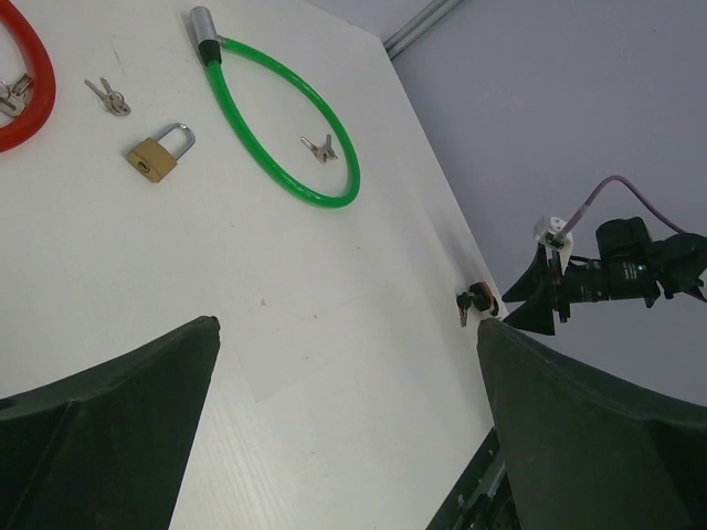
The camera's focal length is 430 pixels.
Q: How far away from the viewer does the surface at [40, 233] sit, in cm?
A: The camera is 26.9 centimeters from the surface at [40, 233].
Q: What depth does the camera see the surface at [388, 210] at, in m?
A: Estimated at 0.609 meters.
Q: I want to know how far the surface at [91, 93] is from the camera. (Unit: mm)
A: The surface at [91, 93] sits about 333 millimeters away.
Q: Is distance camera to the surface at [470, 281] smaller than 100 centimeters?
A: Yes.
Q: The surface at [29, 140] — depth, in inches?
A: Approximately 11.2 inches.
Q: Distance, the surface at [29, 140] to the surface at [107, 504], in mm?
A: It's about 296 millimeters.
